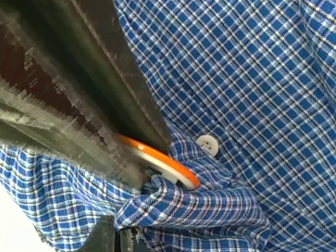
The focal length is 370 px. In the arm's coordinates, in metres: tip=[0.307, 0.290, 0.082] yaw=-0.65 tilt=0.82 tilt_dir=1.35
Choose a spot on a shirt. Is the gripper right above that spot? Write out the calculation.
Shirt: pixel (263, 72)
Spot straight below the gripper: (164, 197)
Offset right in the picture ≈ 0.049 m
Offset up in the picture ≈ 0.065 m
Picture right, in the arm's axes = (cos(yaw), sin(yaw)) = (cos(-0.65), sin(-0.65)) = (0.796, -0.605)
Picture up, in the arm's axes = (-sin(yaw), cos(yaw)) = (0.605, 0.796)
Move = offset right × picture right + offset up × picture up = 0.049 × (0.796, -0.605) + 0.065 × (0.605, 0.796) = (0.078, 0.022) m
Goal = tip + move = (0.307, 0.290) + (0.078, 0.022) = (0.385, 0.312) m
Distance to move = √(0.078² + 0.022²) = 0.081 m
Lined up (within 0.02 m)? 0.081 ≥ 0.02, so no
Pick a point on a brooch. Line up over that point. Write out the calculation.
Brooch: pixel (167, 160)
Spot straight below the gripper: (164, 197)
Offset right in the picture ≈ 0.027 m
Offset up in the picture ≈ 0.029 m
Picture right, in the arm's axes = (cos(yaw), sin(yaw)) = (cos(-0.65), sin(-0.65)) = (0.796, -0.605)
Picture up, in the arm's axes = (-sin(yaw), cos(yaw)) = (0.605, 0.796)
Move = offset right × picture right + offset up × picture up = 0.027 × (0.796, -0.605) + 0.029 × (0.605, 0.796) = (0.039, 0.007) m
Goal = tip + move = (0.307, 0.290) + (0.039, 0.007) = (0.346, 0.297) m
Distance to move = √(0.039² + 0.007²) = 0.040 m
Already lined up (within 0.02 m)? 0.040 ≥ 0.02, so no
